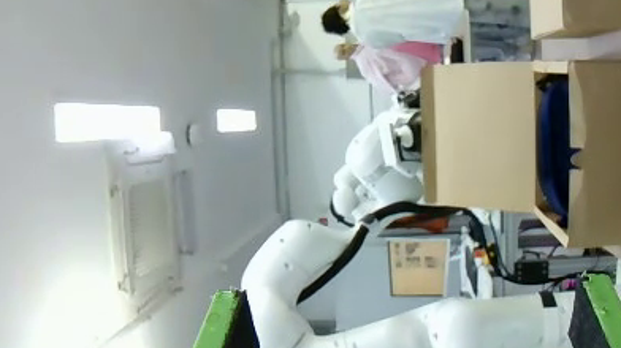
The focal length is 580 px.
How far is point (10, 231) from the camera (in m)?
1.891
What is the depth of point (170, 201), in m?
3.393
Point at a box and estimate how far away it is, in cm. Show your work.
Pixel: (480, 106)
Endpoints: (526, 64), (526, 211)
Span in pixels = 211 − 64 = 147 px
Actual span ≈ 24.4 cm
Depth = focal length × actual span ÷ span in pixels = 580 × 24.4 ÷ 147 = 96.3 cm
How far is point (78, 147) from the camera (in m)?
2.418
